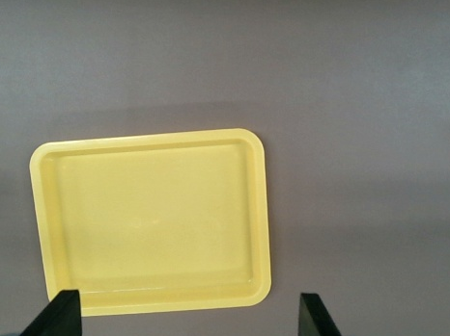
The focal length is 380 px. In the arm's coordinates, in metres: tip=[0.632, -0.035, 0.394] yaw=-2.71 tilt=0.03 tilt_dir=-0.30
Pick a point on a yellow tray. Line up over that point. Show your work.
Yellow tray: at (150, 222)
Spot straight below the gripper: (214, 178)
Gap right in the picture ≈ -0.097 m
Gap up in the picture ≈ -0.067 m
Picture right, in the arm's axes = (cos(yaw), sin(yaw)) = (cos(-2.71), sin(-2.71)) = (-0.908, -0.418)
Picture up, in the arm's axes = (-sin(yaw), cos(yaw)) = (0.418, -0.908)
Move = gap right × picture right + gap up × picture up = -0.097 × (-0.908, -0.418) + (-0.067) × (0.418, -0.908) = (0.060, 0.101) m
Goal = tip + move = (0.632, -0.035) + (0.060, 0.101) = (0.692, 0.066) m
Distance to move = √(0.060² + 0.101²) = 0.117 m
Lined up before the move (within 0.02 m)? 0.117 ≥ 0.02, so no
